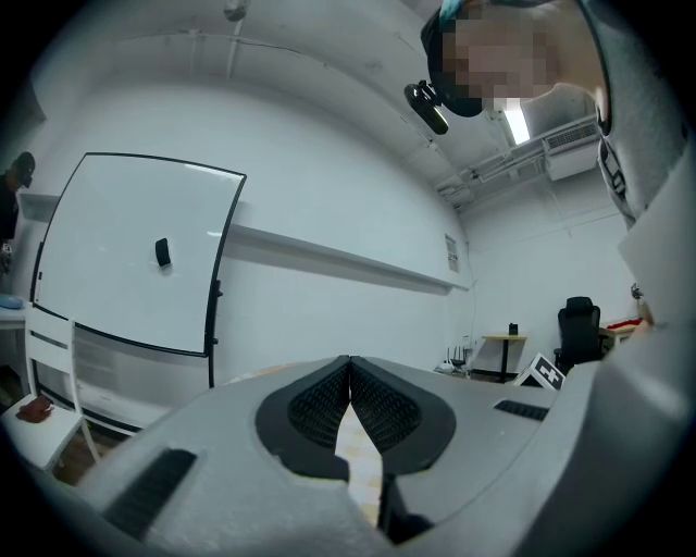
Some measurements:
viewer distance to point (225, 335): 2.4 feet.
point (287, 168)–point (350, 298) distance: 3.3 feet.
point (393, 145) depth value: 5.2 feet.
